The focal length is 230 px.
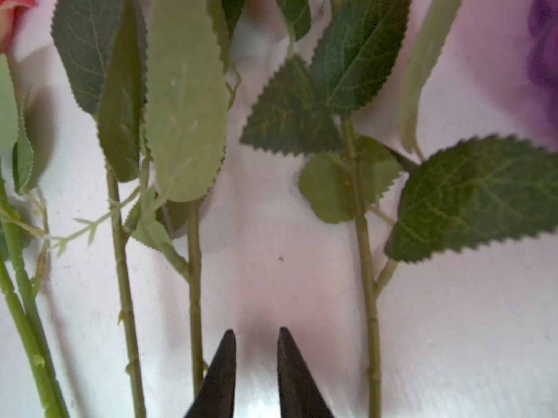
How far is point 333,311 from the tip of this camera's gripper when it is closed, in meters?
0.036

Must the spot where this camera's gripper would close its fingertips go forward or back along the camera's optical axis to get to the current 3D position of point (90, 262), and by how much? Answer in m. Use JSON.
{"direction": "forward", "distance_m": 0.021}

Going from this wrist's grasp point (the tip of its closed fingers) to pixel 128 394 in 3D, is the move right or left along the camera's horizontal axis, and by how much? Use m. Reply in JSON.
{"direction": "left", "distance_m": 0.062}

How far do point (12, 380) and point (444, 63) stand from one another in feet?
0.856

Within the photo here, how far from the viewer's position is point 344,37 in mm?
82

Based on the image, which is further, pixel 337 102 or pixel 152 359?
pixel 152 359

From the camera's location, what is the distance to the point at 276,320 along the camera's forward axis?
0.335 feet

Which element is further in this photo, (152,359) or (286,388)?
(152,359)

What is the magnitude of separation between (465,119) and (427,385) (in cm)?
9.4

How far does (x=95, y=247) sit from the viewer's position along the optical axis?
0.377ft

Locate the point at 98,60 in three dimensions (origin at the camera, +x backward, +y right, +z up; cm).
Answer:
(-7.9, -6.7, 5.2)

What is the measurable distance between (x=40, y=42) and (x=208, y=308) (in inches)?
7.17

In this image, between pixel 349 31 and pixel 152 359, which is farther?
pixel 152 359

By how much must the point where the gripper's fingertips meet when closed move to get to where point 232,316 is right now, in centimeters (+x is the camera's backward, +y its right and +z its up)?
(-1.1, -0.9, 0.5)

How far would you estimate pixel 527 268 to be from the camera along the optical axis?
9.3 centimetres

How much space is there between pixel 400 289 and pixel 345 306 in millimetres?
21

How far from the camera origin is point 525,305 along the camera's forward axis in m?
0.092

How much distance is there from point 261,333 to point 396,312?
55mm

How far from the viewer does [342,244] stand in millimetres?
101

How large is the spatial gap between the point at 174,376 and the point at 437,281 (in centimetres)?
12.0

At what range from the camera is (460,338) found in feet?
0.308

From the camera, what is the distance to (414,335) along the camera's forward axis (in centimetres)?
9.6

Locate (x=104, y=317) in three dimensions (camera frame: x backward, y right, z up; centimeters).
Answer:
(-11.2, -9.1, -5.3)

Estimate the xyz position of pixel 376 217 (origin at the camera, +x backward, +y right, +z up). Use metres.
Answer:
(-0.100, 0.039, -0.003)

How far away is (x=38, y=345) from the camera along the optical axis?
103 millimetres
